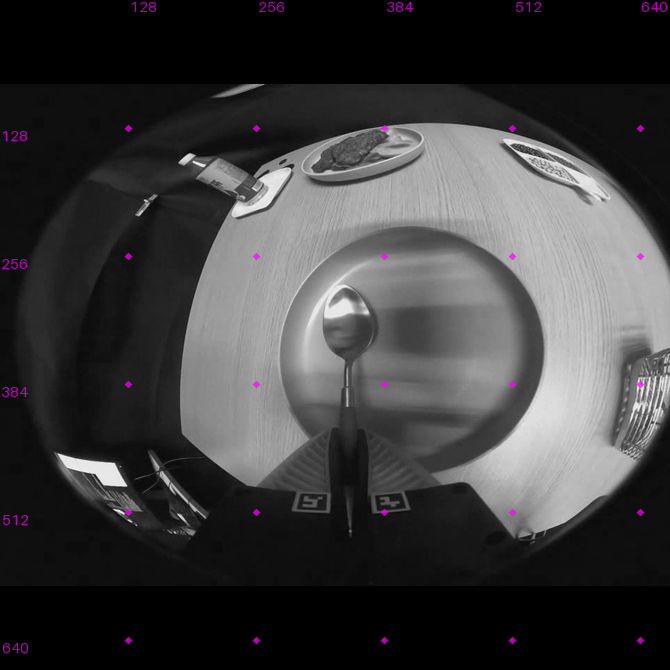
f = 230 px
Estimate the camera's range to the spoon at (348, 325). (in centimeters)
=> 17.5
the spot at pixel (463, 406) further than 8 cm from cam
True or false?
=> true
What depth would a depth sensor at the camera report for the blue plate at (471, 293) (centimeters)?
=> 14.4
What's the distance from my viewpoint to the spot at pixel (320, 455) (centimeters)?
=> 10.2
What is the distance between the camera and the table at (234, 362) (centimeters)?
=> 26.9
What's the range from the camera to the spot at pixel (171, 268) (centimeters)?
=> 59.7
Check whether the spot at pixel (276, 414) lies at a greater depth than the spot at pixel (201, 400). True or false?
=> false
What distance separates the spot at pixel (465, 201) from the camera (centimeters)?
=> 16.3
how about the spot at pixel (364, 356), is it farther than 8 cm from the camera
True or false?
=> true
